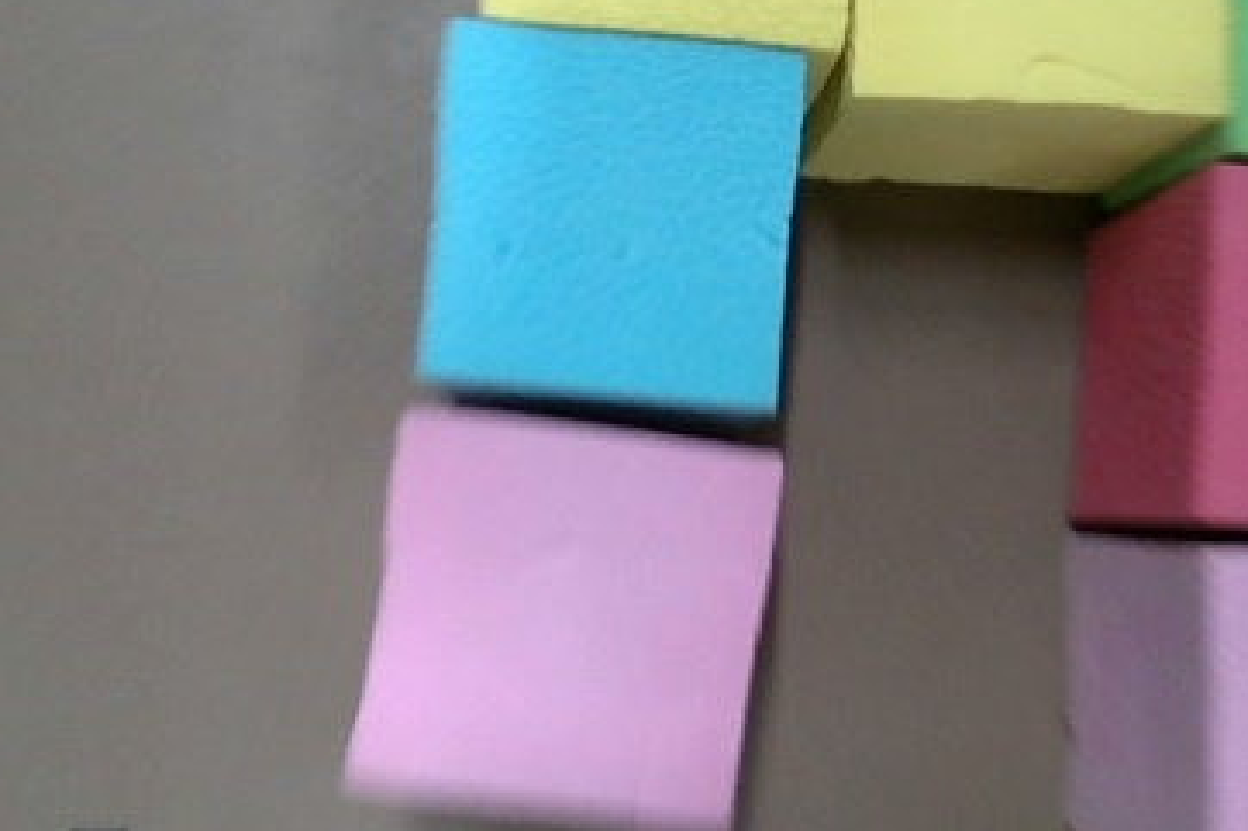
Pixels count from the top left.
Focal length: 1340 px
The camera sees the sky-blue block at (618, 170) at a depth of 21.5 cm.
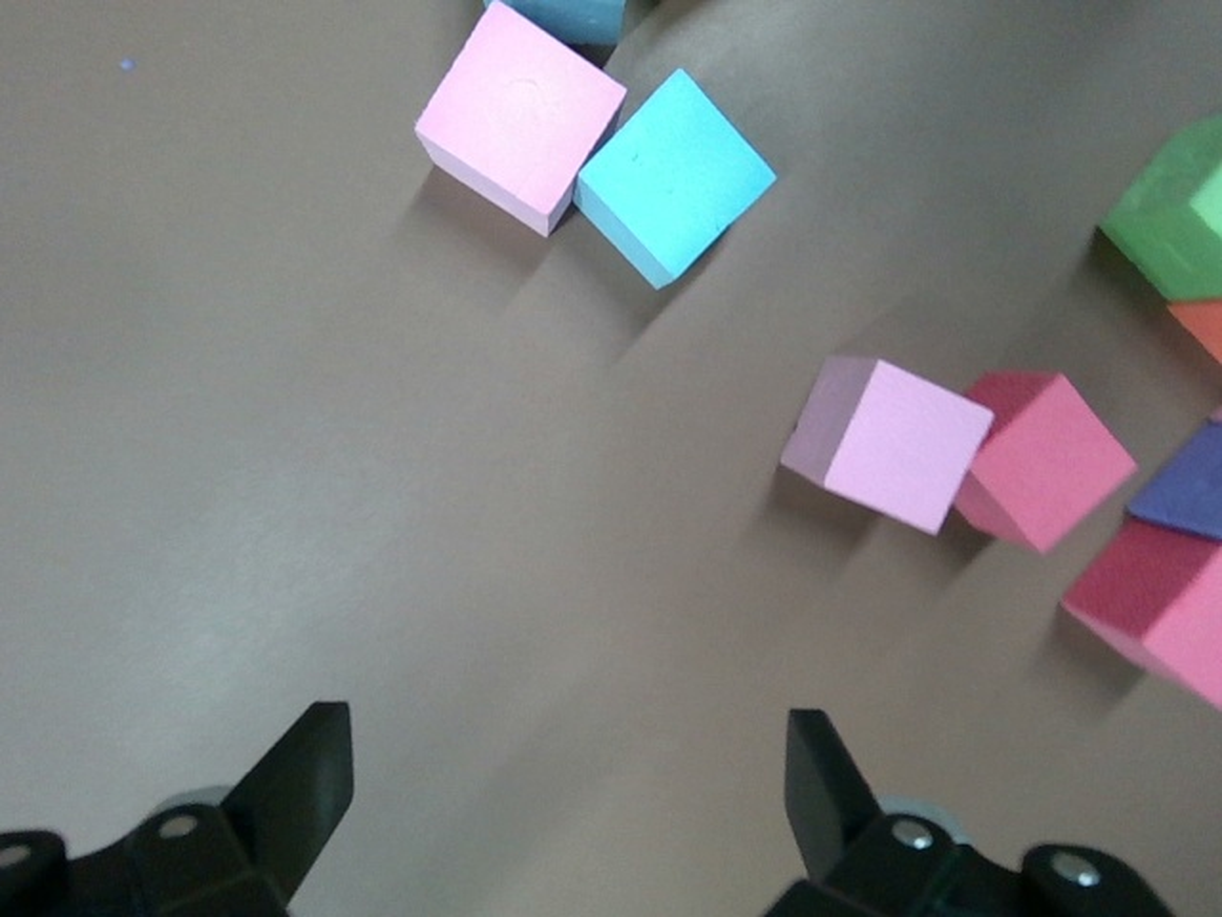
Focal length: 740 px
The camera sees the purple block at (884, 438) at a depth of 32.2 cm.
